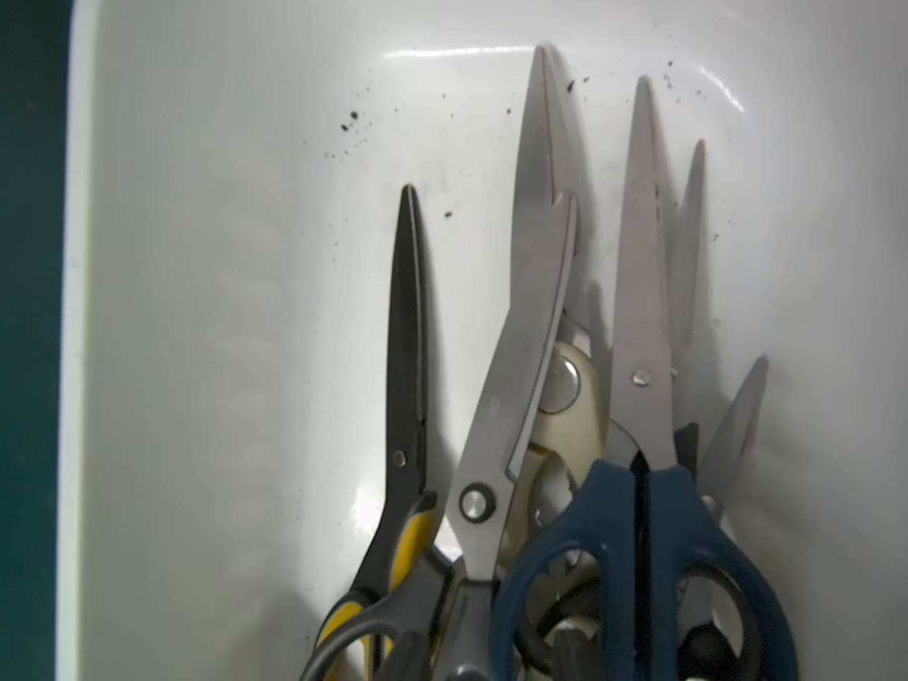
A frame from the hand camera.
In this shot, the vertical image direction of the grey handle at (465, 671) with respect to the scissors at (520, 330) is down.
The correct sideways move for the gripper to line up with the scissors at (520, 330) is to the right.
